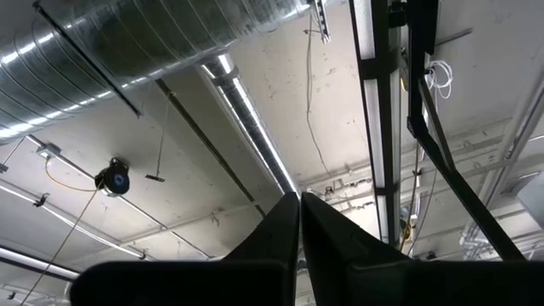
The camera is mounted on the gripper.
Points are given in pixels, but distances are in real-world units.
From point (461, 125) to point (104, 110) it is 3.06 m.
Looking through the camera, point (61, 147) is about 2.33 m away.
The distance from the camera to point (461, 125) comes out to 2.51 m.
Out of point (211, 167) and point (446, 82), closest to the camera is point (446, 82).
